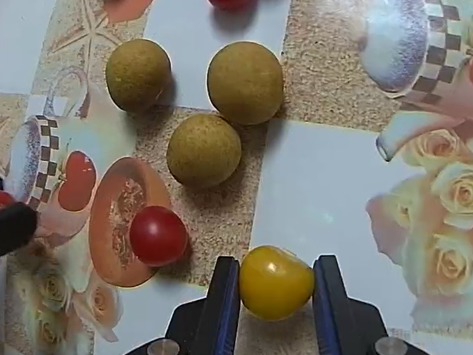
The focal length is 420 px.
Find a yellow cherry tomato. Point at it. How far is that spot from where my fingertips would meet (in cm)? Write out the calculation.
Where the fingertips would meet: at (277, 281), depth ≈ 12.9 cm
Yellow cherry tomato: at (274, 279), depth ≈ 10.7 cm
Ahead = object depth − fingertip depth = 10.7 − 12.9 = -2.2 cm
Right of the fingertips ≈ -0.1 cm
Down from the fingertips ≈ -0.7 cm
Total distance = √(ahead² + right² + down²) = √((-2.2)² + (-0.1)² + (-0.7)²) = 2.3 cm
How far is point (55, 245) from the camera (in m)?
0.17
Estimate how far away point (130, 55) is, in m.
0.14
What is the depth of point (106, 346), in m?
0.16
